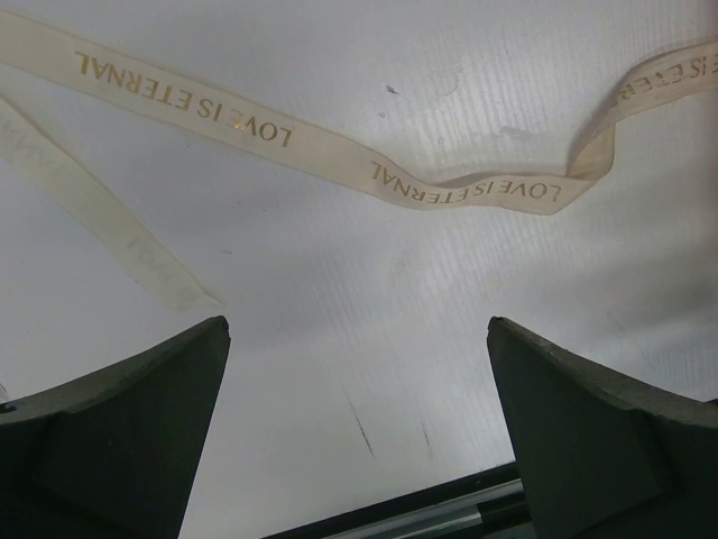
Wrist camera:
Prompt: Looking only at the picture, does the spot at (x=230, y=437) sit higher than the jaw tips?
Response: no

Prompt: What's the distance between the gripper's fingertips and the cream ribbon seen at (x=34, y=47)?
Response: 8.6 in

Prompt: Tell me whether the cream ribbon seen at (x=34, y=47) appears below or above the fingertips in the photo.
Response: above

